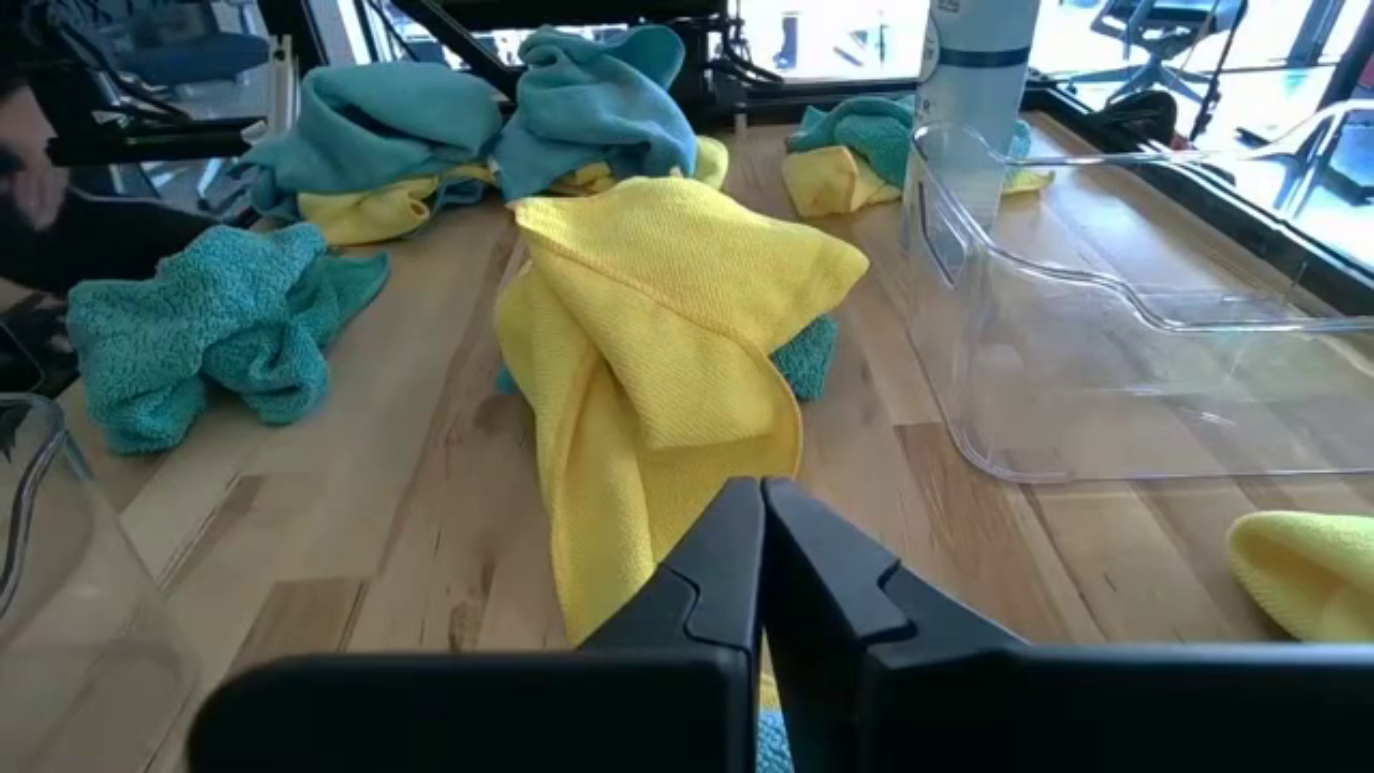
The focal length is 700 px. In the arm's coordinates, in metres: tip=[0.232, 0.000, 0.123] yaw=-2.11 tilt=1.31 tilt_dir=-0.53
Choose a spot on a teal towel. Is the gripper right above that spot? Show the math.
Teal towel: at (245, 303)
Where the gripper would land: below the image
Offset right in the image ~ -0.245 m
Offset up in the image ~ 0.228 m
Image right, in the arm's axes = (cos(yaw), sin(yaw)) = (cos(-2.11), sin(-2.11)) = (-0.513, -0.858)
Image up, in the arm's axes = (-sin(yaw), cos(yaw)) = (0.858, -0.513)
Move = offset right * image right + offset up * image up = -0.245 * (-0.513, -0.858) + 0.228 * (0.858, -0.513) = (0.321, 0.093) m
Target = tip + move = (0.232, 0.000) + (0.321, 0.093) = (0.553, 0.093) m
Distance to move = sqrt(0.321**2 + 0.093**2) = 0.334 m
Lined up (within 0.02 m)? 0.334 >= 0.02, so no
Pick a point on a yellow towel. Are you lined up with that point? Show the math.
Yellow towel: at (1299, 550)
Where the gripper would land: below the image
Offset right in the image ~ 0.185 m
Offset up in the image ~ 0.079 m
Image right, in the arm's axes = (cos(yaw), sin(yaw)) = (cos(-2.11), sin(-2.11)) = (-0.513, -0.858)
Image up, in the arm's axes = (-sin(yaw), cos(yaw)) = (0.858, -0.513)
Move = offset right * image right + offset up * image up = 0.185 * (-0.513, -0.858) + 0.079 * (0.858, -0.513) = (-0.027, -0.199) m
Target = tip + move = (0.232, 0.000) + (-0.027, -0.199) = (0.205, -0.199) m
Distance to move = sqrt((-0.027)**2 + (-0.199)**2) = 0.201 m
Lined up (within 0.02 m)? 0.201 >= 0.02, so no
